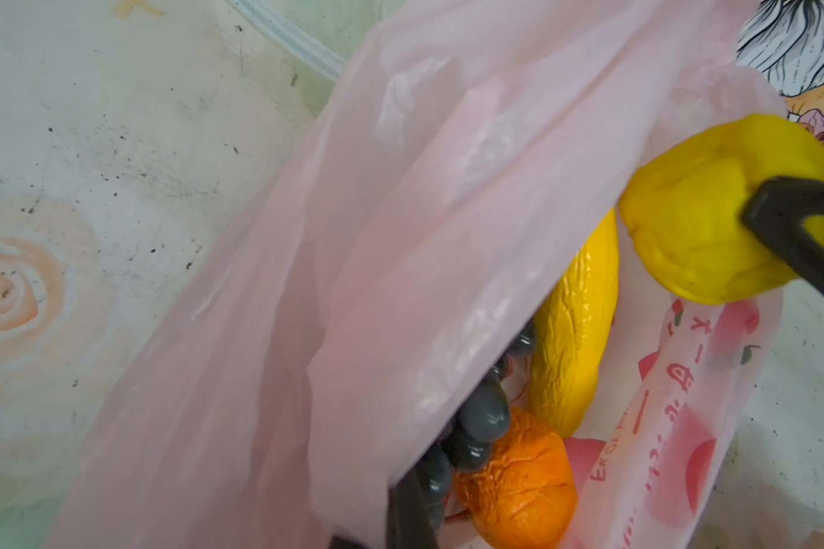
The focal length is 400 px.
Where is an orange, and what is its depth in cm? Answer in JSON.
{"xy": [522, 496], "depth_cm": 14.8}
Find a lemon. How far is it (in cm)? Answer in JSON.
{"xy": [689, 191], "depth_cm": 14.6}
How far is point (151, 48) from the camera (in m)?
0.185
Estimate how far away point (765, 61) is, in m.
0.447
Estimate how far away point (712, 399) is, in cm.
17.8
